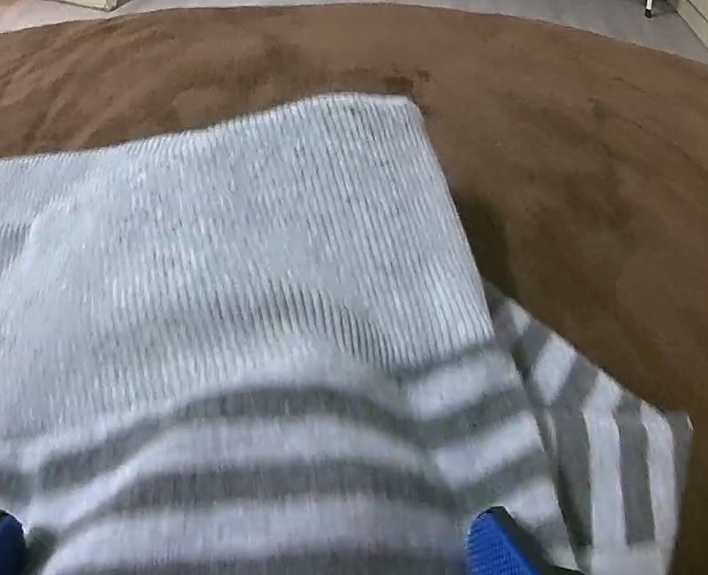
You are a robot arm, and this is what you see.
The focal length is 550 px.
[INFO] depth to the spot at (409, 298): 13.3 centimeters
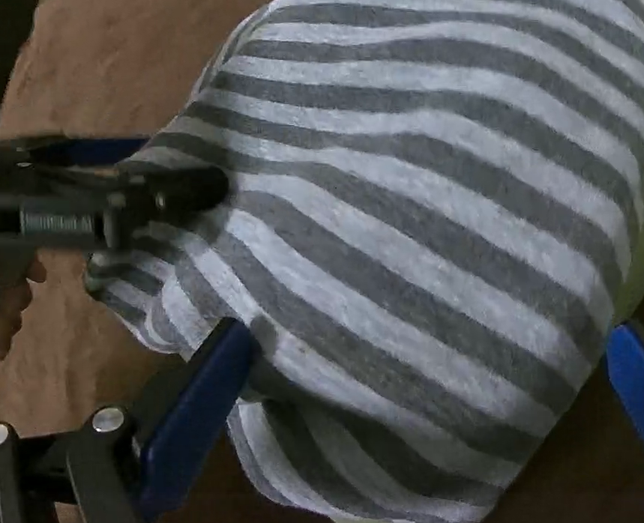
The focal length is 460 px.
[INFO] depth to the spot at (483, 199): 10.1 centimeters
